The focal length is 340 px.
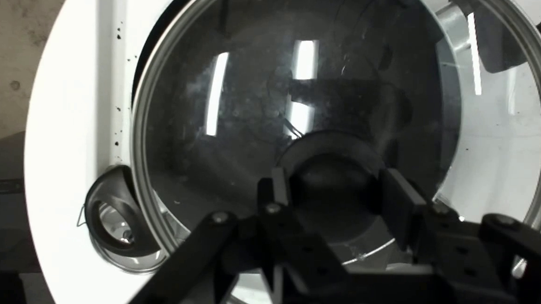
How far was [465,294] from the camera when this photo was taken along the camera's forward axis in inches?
3.08

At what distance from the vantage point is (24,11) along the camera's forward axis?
115.9cm

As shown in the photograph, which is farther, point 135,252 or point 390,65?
point 135,252

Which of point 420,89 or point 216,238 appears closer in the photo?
point 216,238

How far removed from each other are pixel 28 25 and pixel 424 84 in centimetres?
138.1

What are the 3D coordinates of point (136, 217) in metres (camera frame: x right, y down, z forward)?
(-0.124, 0.060, 0.317)

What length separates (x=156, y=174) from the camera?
0.234 meters

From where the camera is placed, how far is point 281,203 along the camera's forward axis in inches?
5.21

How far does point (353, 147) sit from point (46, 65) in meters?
0.382

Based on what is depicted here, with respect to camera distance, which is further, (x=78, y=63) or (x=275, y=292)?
(x=78, y=63)

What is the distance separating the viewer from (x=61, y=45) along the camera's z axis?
0.383 m

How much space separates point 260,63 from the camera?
0.226m

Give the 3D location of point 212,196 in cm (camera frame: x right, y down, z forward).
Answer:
(-4.1, 3.2, 24.1)

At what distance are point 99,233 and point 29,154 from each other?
185mm

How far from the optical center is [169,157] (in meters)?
0.235

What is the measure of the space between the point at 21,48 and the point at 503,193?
4.739 feet

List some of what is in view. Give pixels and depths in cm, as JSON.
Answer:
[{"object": "knob", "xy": [335, 203], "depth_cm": 16.3}]

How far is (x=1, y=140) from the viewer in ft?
3.537
